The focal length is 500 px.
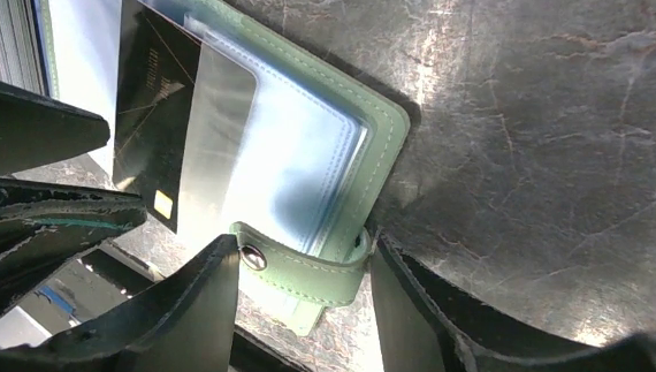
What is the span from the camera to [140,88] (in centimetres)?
17.0

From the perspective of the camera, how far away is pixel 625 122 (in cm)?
10.2

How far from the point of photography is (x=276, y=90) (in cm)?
14.1

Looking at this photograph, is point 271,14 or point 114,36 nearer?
point 271,14

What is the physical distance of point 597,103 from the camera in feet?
0.34

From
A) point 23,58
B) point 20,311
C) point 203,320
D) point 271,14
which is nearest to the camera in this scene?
point 203,320

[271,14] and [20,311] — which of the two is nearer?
[271,14]

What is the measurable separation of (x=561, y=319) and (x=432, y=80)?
7.0 centimetres

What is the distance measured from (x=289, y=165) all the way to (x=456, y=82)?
0.06 meters

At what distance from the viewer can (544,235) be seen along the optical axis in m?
0.12

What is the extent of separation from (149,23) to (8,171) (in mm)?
74

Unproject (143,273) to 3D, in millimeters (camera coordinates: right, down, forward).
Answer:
(-99, 47, 263)

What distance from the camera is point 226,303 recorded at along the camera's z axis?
0.12m

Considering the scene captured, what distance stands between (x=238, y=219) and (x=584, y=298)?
0.355 feet

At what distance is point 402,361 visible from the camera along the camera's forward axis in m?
0.10

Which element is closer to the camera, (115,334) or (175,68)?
(115,334)

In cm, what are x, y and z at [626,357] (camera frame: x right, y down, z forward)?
(2.2, 1.2, 3.6)

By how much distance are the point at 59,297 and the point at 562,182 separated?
34.8 centimetres

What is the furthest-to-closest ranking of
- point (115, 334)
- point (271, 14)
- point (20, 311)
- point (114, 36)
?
point (20, 311), point (114, 36), point (271, 14), point (115, 334)

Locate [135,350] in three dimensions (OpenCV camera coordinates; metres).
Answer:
(-0.025, 0.021, 0.063)

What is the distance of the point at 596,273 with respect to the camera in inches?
4.69

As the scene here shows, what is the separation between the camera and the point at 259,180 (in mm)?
160

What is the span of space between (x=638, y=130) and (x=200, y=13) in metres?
0.12
